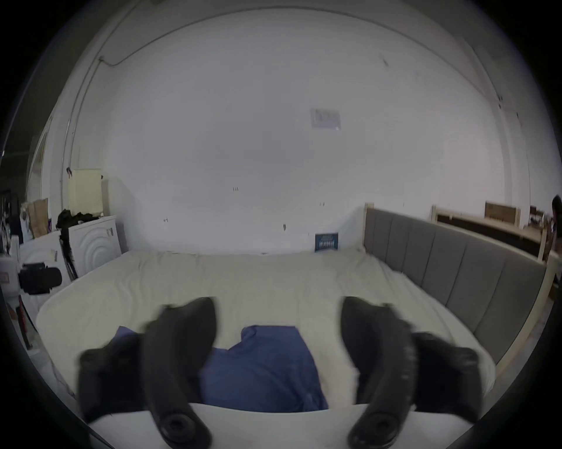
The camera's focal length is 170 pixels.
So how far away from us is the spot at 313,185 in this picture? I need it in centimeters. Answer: 113.5 centimeters
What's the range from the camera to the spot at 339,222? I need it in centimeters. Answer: 118.3 centimeters
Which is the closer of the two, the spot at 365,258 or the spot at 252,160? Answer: the spot at 365,258
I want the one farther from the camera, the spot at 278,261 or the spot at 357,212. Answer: the spot at 357,212
